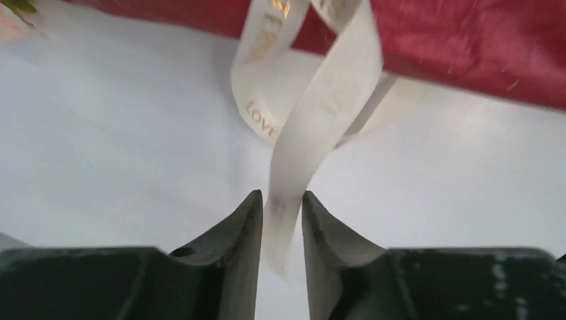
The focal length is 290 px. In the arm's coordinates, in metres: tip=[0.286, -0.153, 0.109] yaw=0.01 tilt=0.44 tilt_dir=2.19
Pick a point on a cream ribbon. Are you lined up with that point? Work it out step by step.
Cream ribbon: pixel (327, 117)
Going straight down, the gripper lands at: (281, 195)
Offset right in the picture ≈ 0.020 m
Offset up in the picture ≈ 0.044 m
Picture right, in the arm's axes = (cos(yaw), sin(yaw)) = (cos(0.01), sin(0.01)) = (1.000, 0.010)
Picture up, in the arm's axes = (-sin(yaw), cos(yaw)) = (-0.010, 1.000)
Move = offset right × picture right + offset up × picture up = 0.020 × (1.000, 0.010) + 0.044 × (-0.010, 1.000) = (0.020, 0.044) m
New position = tip + move = (0.286, -0.153) + (0.020, 0.044) = (0.306, -0.109) m
Length of the move = √(0.020² + 0.044²) = 0.048 m
Lined up (within 0.02 m)? 0.048 ≥ 0.02, so no
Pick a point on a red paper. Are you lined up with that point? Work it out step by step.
Red paper: pixel (482, 46)
Going straight down, the gripper lands at: (281, 195)
Offset right in the picture ≈ 0.088 m
Offset up in the picture ≈ 0.069 m
Picture right, in the arm's axes = (cos(yaw), sin(yaw)) = (cos(0.01), sin(0.01)) = (1.000, 0.010)
Picture up, in the arm's axes = (-sin(yaw), cos(yaw)) = (-0.010, 1.000)
Move = offset right × picture right + offset up × picture up = 0.088 × (1.000, 0.010) + 0.069 × (-0.010, 1.000) = (0.087, 0.070) m
New position = tip + move = (0.286, -0.153) + (0.087, 0.070) = (0.373, -0.083) m
Length of the move = √(0.087² + 0.070²) = 0.112 m
Lined up (within 0.02 m)? 0.112 ≥ 0.02, so no
